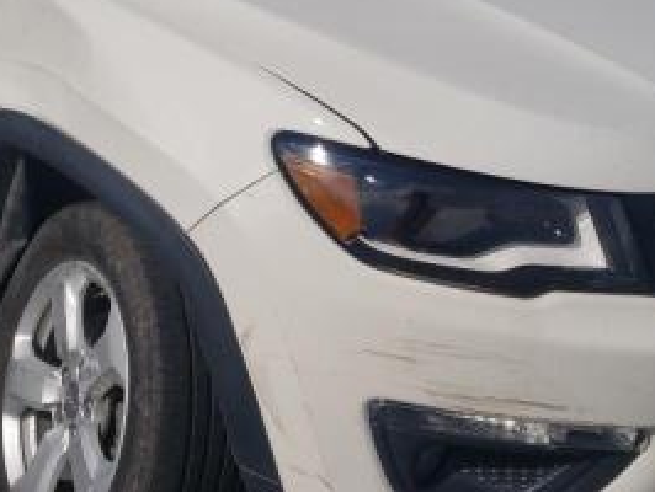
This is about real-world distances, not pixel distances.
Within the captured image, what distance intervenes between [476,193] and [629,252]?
0.24 m

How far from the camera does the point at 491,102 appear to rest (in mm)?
2049

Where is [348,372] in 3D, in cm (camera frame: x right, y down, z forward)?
(3, 18, 199)

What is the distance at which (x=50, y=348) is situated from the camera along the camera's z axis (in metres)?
2.56

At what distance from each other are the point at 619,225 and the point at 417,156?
313mm

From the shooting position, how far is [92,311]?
8.04ft

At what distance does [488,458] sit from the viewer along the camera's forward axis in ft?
6.80

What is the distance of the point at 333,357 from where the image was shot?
1.99 metres

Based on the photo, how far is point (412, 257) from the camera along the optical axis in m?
1.98

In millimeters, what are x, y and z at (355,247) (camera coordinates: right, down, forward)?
(40, 1, 1975)

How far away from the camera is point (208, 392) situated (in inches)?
86.2

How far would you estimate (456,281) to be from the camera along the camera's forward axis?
1976mm

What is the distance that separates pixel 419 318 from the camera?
6.43ft

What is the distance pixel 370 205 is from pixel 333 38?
0.34 meters

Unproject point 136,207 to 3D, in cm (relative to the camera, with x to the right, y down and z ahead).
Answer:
(-31, -6, 217)

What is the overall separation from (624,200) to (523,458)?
0.42 meters

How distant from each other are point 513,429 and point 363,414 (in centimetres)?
22

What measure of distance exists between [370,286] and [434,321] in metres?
0.10
